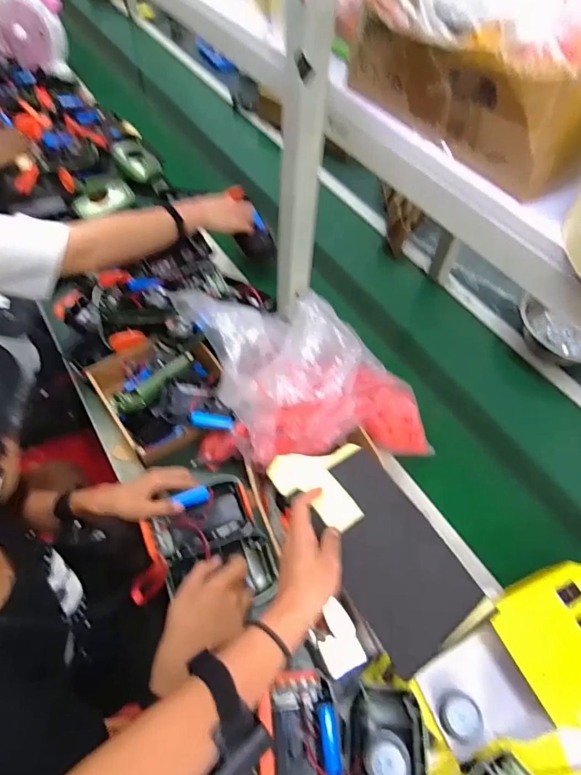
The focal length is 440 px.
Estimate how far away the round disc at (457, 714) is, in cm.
57.6
